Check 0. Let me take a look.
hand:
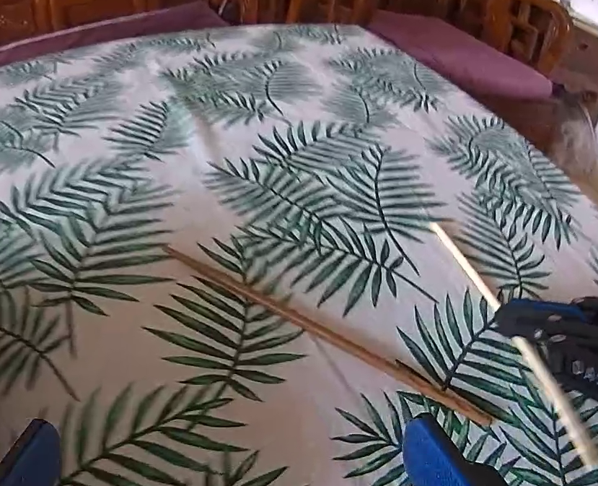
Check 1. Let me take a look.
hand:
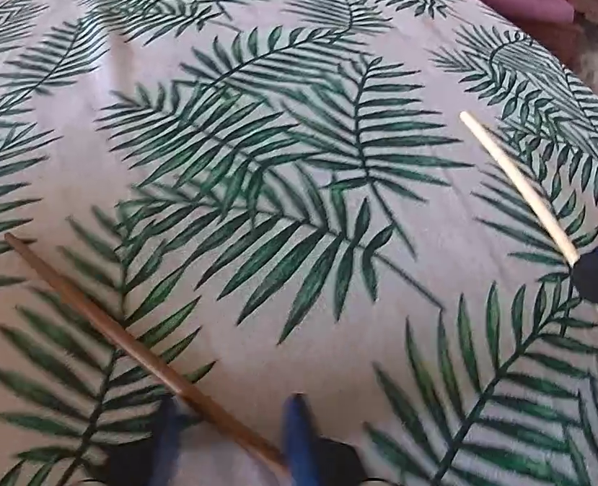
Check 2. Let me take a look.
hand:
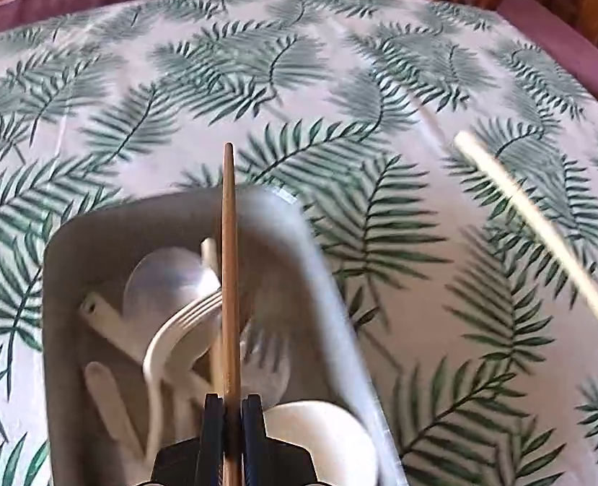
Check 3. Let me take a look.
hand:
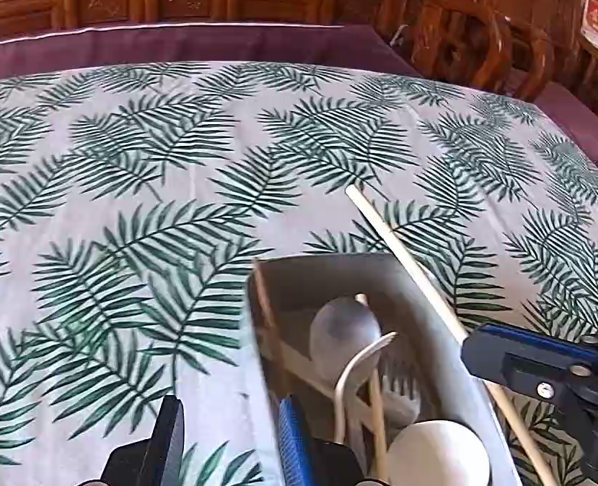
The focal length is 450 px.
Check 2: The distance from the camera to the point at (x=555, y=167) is 368 millimetres.
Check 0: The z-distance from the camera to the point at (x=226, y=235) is 275 millimetres.
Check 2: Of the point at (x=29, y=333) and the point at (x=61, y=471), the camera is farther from the point at (x=29, y=333).
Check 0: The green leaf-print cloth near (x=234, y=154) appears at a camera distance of 344 millimetres.
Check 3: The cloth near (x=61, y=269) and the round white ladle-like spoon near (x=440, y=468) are 285 millimetres apart.
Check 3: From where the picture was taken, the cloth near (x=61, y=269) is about 289 millimetres away.
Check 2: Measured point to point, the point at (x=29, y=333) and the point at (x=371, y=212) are 222 millimetres apart.
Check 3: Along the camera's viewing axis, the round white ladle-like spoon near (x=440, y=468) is 218 millimetres out.
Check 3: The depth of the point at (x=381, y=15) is 1187 millimetres.
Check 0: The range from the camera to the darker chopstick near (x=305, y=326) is 229 millimetres.
